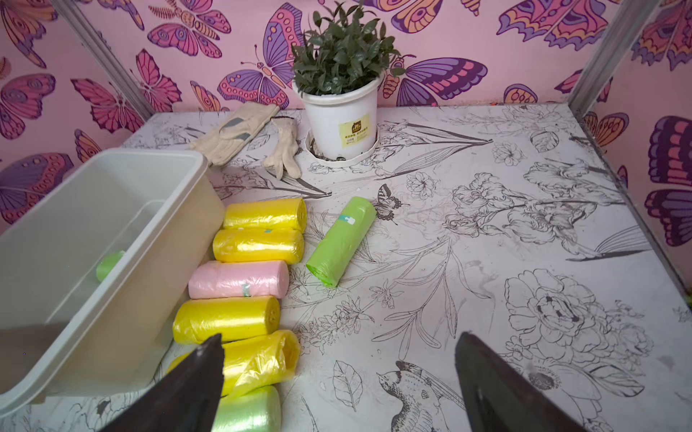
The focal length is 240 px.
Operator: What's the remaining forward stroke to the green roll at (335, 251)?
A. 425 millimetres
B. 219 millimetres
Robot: B
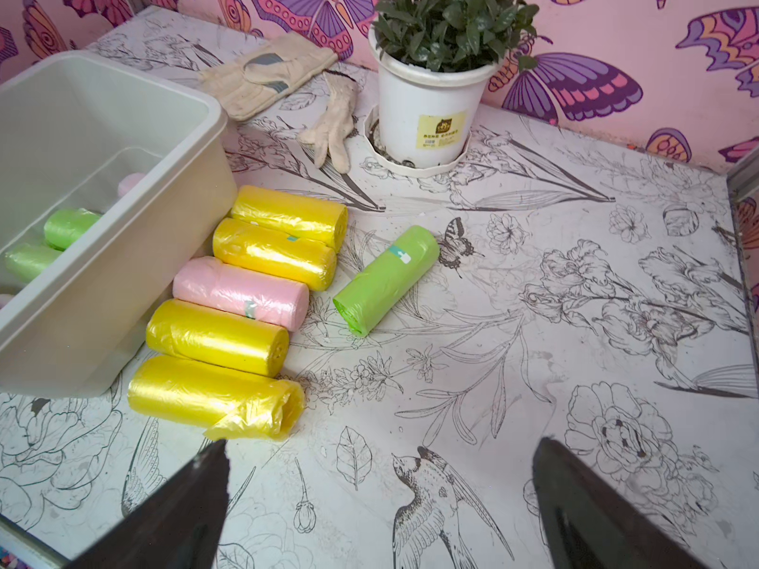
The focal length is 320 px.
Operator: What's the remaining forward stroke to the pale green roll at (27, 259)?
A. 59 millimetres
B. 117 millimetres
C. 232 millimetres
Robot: C
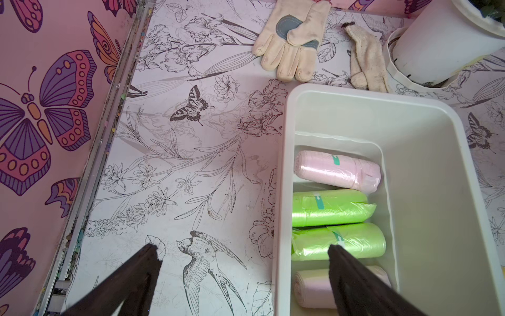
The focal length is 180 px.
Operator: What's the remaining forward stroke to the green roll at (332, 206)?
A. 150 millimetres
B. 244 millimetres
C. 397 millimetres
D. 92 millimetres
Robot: A
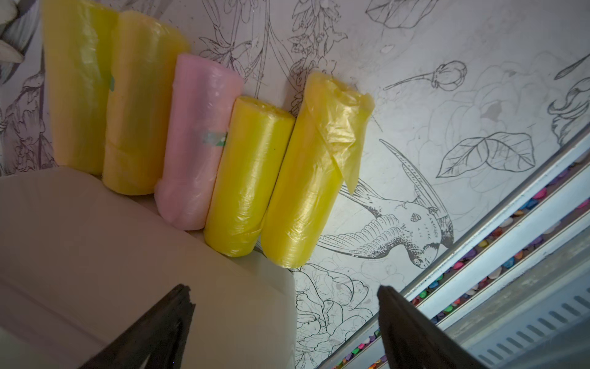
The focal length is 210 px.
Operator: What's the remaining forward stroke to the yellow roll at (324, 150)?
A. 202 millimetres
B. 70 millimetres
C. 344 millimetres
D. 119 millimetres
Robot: B
